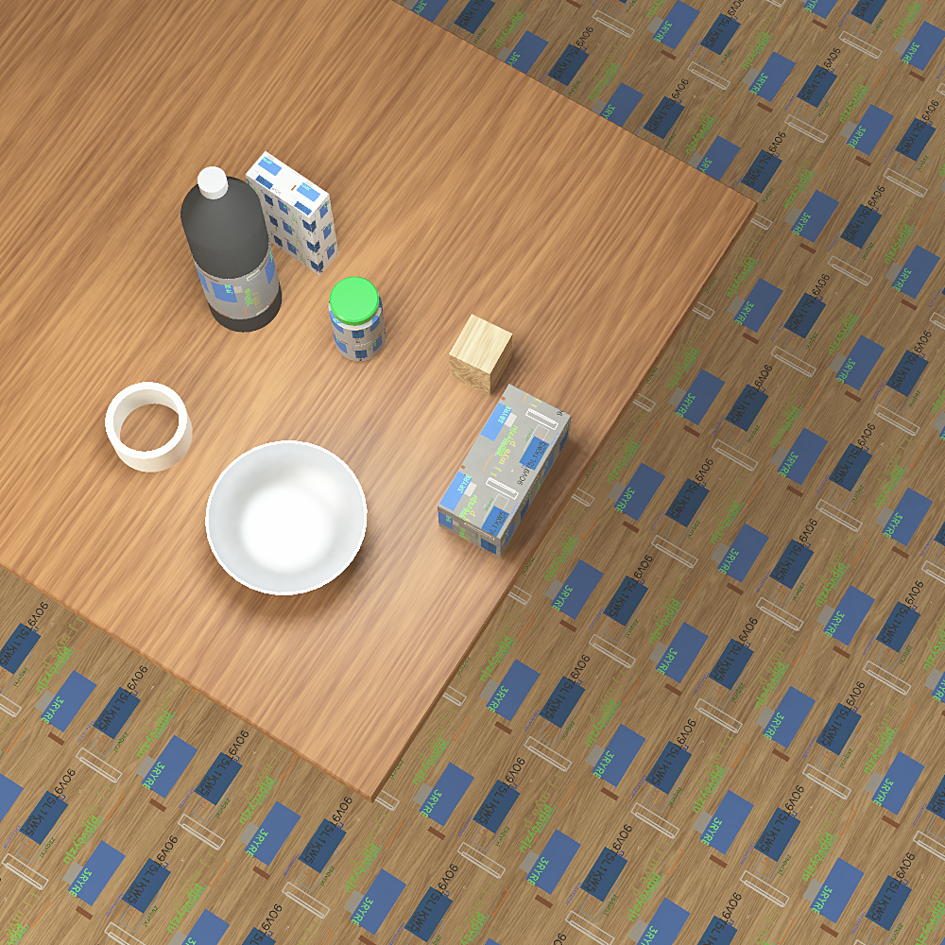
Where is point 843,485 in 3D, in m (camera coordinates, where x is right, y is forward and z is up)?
(0.558, 3.049, -0.019)

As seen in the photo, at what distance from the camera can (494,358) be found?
7.584 ft

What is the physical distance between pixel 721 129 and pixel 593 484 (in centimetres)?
63.3

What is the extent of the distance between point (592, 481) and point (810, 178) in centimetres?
61.7

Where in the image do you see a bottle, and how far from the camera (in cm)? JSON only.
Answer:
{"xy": [231, 250], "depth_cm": 218.8}

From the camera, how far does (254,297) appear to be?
2317 mm

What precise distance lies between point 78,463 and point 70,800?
0.744 metres

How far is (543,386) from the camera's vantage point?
2377mm

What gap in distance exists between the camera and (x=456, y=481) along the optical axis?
88.97 inches

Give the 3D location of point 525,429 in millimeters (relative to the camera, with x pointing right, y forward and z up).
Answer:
(60, 2279, 48)

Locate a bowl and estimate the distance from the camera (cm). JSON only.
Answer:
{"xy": [285, 518], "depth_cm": 232.3}

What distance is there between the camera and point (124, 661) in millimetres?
2970

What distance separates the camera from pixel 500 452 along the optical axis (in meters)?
2.270

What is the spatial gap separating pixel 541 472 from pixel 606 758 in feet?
2.532

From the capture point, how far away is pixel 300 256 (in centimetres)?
241.0

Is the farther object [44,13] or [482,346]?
[44,13]

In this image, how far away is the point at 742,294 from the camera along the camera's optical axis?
3149mm

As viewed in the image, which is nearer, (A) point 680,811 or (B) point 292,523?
(B) point 292,523

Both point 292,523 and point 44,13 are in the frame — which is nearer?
point 292,523
